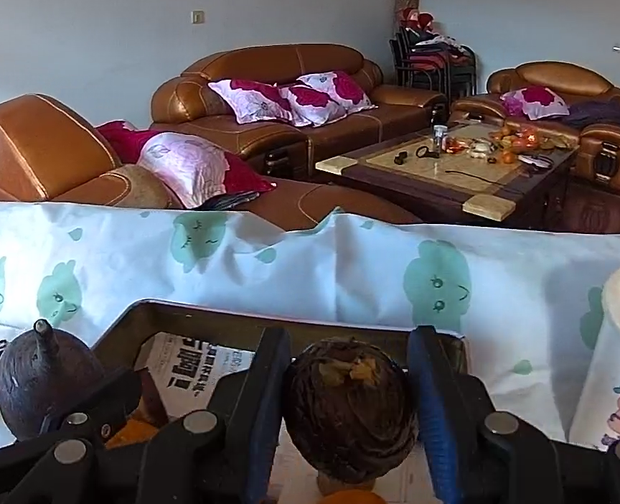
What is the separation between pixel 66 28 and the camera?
194.5 centimetres

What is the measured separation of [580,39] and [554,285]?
162.45 inches

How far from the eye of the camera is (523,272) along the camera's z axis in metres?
0.26

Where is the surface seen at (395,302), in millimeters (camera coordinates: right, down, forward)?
(54, 32, 274)

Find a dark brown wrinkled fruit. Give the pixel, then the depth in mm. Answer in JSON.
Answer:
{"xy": [350, 409], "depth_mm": 98}

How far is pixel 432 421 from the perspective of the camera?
0.09m

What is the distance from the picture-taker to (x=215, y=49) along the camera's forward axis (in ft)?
9.01

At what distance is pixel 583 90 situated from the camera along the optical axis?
295.7 centimetres

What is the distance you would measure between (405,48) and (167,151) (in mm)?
3184

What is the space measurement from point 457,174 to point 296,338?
1.49 metres

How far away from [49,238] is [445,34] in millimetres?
4457

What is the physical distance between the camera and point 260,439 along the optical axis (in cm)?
8.2

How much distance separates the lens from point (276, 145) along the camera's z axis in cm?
214.8

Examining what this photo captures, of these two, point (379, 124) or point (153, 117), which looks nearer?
point (153, 117)

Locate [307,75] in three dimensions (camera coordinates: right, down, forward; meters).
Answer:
(-0.031, -1.235, 2.933)

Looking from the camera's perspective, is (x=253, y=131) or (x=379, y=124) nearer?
(x=253, y=131)

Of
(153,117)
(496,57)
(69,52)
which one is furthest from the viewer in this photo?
(496,57)

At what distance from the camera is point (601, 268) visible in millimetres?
259
